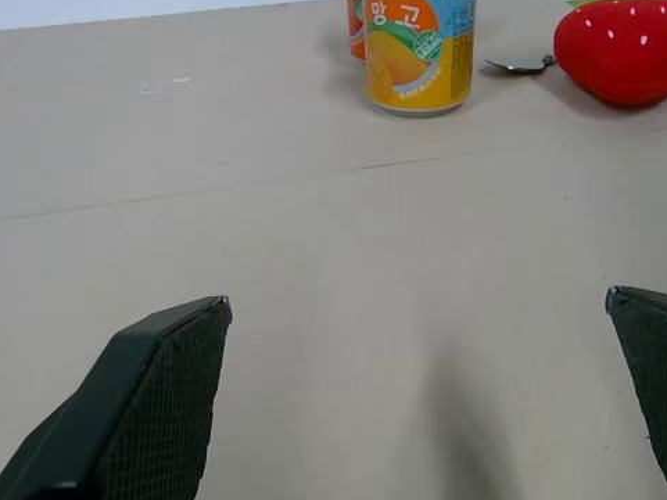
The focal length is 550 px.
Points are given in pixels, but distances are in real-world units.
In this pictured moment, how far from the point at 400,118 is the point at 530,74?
0.11m

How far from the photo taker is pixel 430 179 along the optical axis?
274 millimetres

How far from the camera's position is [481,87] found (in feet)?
1.19

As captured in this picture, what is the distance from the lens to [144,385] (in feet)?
0.22

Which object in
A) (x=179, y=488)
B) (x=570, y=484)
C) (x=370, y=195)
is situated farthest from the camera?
(x=370, y=195)

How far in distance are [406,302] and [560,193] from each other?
0.11 m

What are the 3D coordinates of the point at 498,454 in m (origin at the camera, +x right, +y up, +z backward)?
(0.045, -0.056, -0.144)

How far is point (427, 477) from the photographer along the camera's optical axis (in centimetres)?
14.1

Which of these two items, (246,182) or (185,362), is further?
(246,182)

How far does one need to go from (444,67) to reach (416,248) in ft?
0.44

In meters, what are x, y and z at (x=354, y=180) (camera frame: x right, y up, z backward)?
(0.011, 0.035, -0.278)

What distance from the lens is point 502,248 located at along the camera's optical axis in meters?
0.22

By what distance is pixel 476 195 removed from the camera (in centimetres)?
25.8

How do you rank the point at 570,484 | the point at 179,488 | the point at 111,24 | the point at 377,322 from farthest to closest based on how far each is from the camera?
the point at 111,24 → the point at 377,322 → the point at 570,484 → the point at 179,488

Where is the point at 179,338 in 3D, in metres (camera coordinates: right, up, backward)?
(-0.022, -0.013, -0.079)

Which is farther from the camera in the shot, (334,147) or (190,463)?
(334,147)

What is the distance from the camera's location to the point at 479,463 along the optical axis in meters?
0.14

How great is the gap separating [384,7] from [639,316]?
259mm

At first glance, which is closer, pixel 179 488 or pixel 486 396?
pixel 179 488

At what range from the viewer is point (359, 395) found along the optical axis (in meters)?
0.17

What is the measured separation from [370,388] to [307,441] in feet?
0.09

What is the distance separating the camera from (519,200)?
251 mm
